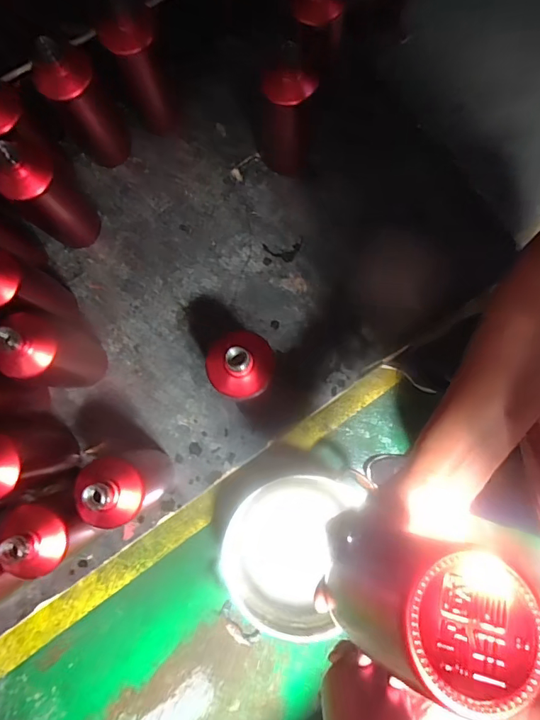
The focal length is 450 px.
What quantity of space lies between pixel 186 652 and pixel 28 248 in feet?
3.403

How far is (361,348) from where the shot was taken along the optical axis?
2.275ft

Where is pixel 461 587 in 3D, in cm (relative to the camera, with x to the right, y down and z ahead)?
(9.6, 11.4, 22.3)

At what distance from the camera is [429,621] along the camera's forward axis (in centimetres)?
21.6

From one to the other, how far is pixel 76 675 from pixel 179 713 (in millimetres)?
278

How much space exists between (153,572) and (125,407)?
675mm

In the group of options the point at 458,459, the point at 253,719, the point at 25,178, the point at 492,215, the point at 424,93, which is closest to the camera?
the point at 458,459

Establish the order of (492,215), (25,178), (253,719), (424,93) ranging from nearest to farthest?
(25,178) < (492,215) < (253,719) < (424,93)

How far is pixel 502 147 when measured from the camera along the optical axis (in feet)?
4.144

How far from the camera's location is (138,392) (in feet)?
2.251

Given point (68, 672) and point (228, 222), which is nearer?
point (228, 222)

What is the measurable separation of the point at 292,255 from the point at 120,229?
10.95 inches

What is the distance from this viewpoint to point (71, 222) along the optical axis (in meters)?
0.669

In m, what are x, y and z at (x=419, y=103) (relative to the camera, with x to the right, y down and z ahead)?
(0.475, -0.817, 1.422)

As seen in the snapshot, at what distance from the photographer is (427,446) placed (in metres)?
0.358

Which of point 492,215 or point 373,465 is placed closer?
point 492,215

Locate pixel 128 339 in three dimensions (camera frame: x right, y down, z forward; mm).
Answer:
(-219, -32, 692)

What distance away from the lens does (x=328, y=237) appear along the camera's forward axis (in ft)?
2.378

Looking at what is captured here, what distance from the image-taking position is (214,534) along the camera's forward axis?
3.845 ft

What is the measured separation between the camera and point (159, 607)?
3.775ft

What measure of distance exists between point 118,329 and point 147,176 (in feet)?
0.844

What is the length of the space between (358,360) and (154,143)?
0.487m

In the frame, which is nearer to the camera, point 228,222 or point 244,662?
point 228,222
